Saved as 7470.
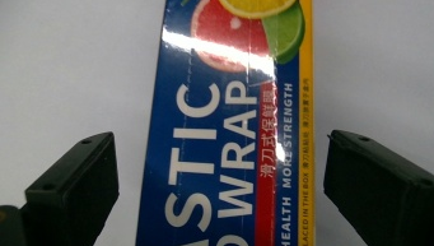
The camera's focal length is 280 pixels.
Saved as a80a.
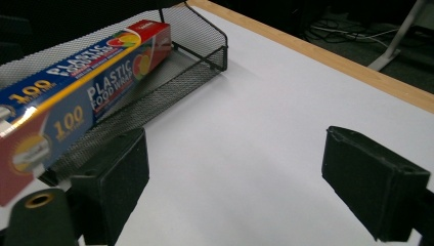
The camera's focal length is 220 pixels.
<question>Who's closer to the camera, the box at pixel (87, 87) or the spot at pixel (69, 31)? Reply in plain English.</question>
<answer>Of the box at pixel (87, 87) and the spot at pixel (69, 31), the camera is closer to the box at pixel (87, 87).</answer>
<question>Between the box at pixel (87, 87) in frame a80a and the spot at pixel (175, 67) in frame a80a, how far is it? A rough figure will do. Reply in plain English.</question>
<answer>The estimated distance from the box at pixel (87, 87) in frame a80a to the spot at pixel (175, 67) in frame a80a is 21 centimetres.</answer>
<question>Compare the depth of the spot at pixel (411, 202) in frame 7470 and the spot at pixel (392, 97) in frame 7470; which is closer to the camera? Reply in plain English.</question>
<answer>In the comparison between the spot at pixel (411, 202) in frame 7470 and the spot at pixel (392, 97) in frame 7470, the closer to the camera is the spot at pixel (411, 202) in frame 7470.</answer>
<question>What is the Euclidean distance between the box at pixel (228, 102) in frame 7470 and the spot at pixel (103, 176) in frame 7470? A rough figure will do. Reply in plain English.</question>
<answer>The straight-line distance between the box at pixel (228, 102) in frame 7470 and the spot at pixel (103, 176) in frame 7470 is 4 centimetres.</answer>
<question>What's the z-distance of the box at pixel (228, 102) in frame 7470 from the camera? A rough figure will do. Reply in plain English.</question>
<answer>The depth of the box at pixel (228, 102) in frame 7470 is 9 centimetres.</answer>
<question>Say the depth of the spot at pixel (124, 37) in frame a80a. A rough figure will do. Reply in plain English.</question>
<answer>Looking through the camera, the spot at pixel (124, 37) in frame a80a is about 32 centimetres away.</answer>
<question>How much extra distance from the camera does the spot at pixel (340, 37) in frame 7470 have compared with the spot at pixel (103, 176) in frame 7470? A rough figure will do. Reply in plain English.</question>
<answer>Compared with the spot at pixel (103, 176) in frame 7470, the spot at pixel (340, 37) in frame 7470 is farther from the lens by 7 centimetres.</answer>
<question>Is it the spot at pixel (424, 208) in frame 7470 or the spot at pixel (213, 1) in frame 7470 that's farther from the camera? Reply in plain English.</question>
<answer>Between the spot at pixel (424, 208) in frame 7470 and the spot at pixel (213, 1) in frame 7470, the more distant from the lens is the spot at pixel (213, 1) in frame 7470.</answer>
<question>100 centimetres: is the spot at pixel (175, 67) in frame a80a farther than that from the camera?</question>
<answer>No.</answer>
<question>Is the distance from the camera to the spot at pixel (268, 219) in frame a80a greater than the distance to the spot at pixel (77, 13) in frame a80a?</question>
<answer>No.</answer>
